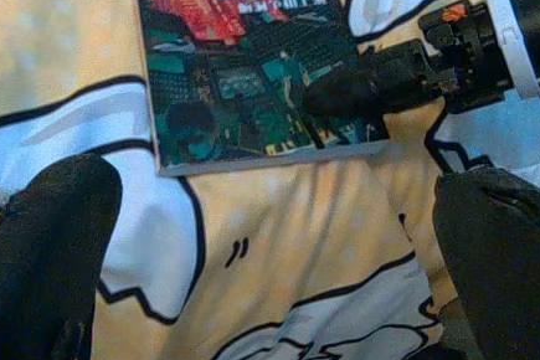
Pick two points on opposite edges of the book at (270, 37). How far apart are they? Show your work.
Real size ≈ 13.7 cm
Endpoints: (144, 53), (346, 28)
Size in pixels = √((346 - 144)² + (53 - 28)²) = 204 px
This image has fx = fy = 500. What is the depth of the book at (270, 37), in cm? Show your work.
Depth = focal length · real size / size in pixels = 500 · 13.7 / 204 = 33.6 cm
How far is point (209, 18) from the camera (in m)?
0.33
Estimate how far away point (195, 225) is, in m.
0.29
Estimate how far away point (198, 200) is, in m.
0.30
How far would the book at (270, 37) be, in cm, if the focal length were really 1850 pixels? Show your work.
Depth = focal length · real size / size in pixels = 1850 · 13.7 / 204 = 124.2 cm
